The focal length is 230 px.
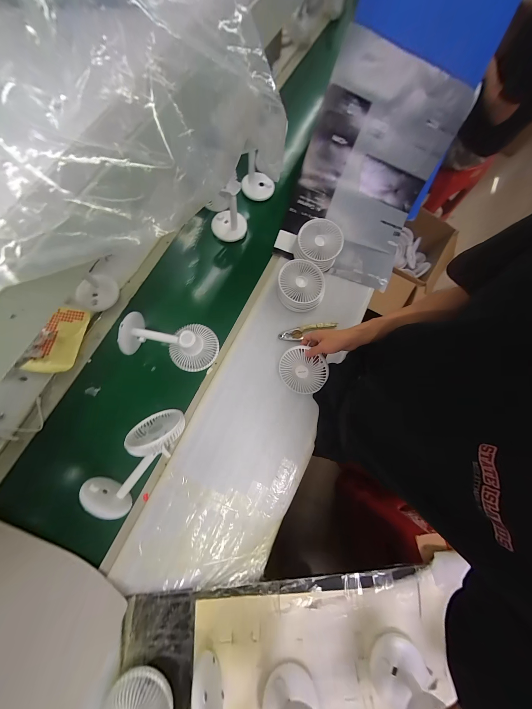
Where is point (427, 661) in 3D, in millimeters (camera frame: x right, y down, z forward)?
(344, 656, 480)

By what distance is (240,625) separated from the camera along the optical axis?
1.625ft

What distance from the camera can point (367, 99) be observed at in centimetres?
61.3

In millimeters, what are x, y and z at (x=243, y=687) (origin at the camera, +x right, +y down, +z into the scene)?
(-45, 675, 456)

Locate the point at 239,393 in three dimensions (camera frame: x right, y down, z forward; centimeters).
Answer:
(-7.6, 11.2, 65.4)

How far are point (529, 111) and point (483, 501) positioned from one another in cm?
184.2

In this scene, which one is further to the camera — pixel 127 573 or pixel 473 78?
pixel 473 78

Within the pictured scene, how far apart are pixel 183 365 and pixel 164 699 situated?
649mm

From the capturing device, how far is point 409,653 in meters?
0.476

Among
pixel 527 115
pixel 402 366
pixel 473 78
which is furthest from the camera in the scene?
pixel 527 115

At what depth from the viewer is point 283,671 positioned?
1.517 ft

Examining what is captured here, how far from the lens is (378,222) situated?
74.6 centimetres

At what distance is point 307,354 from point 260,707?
714 mm

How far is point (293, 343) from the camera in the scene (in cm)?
65.7

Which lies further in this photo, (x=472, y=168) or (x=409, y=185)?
(x=472, y=168)

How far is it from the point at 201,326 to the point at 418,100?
0.853 m

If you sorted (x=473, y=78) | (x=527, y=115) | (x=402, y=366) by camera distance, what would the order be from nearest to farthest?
1. (x=402, y=366)
2. (x=473, y=78)
3. (x=527, y=115)

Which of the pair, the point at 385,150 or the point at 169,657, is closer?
the point at 169,657

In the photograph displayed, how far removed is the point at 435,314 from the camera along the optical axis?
1.338 ft

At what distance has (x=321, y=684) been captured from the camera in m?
0.459

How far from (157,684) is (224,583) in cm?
18.8

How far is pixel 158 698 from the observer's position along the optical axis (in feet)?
1.392

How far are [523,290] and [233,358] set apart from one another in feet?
1.970
